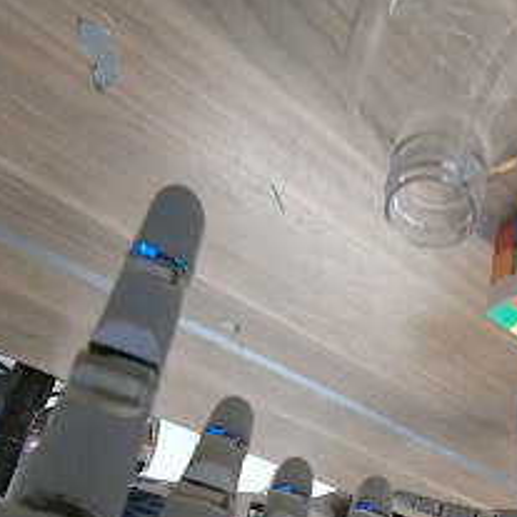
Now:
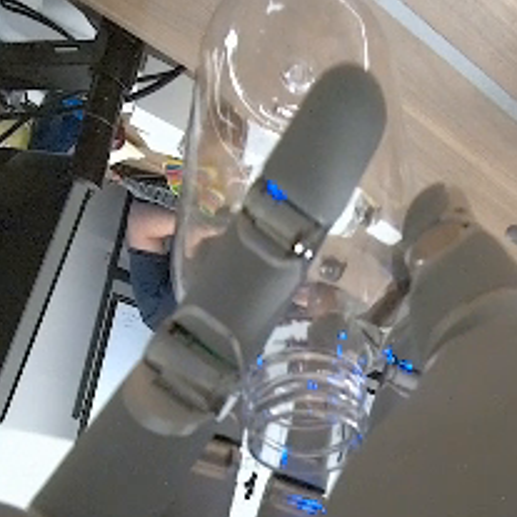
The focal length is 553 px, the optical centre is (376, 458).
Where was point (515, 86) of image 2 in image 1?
[370, 402]
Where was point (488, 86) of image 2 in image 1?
[348, 402]
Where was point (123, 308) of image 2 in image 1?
out of view
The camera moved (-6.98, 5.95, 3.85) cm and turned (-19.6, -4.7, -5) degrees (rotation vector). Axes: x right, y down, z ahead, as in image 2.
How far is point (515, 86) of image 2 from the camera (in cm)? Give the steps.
Same point in image 1: (370, 402)
Lens distortion: small, but non-square pixels can throw off triangulation
Depth by eye: about 48.4 cm
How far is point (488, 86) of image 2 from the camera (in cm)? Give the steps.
Same point in image 1: (348, 402)
Lens distortion: small, but non-square pixels can throw off triangulation
Depth by eye: about 49.4 cm
